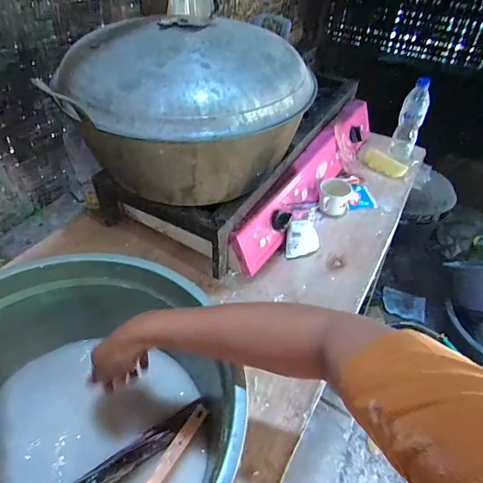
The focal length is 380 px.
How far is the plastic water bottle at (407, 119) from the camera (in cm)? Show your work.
Opposite edges: (425, 76), (397, 159)
Actual span ≈ 24.5 cm
Span in the image = sqrt((425 - 397)^2 + (159 - 76)^2) = 88 px
Distance from the camera = focal length * actual span / span in the image = 380 * 24.5 / 88 = 105.8 cm
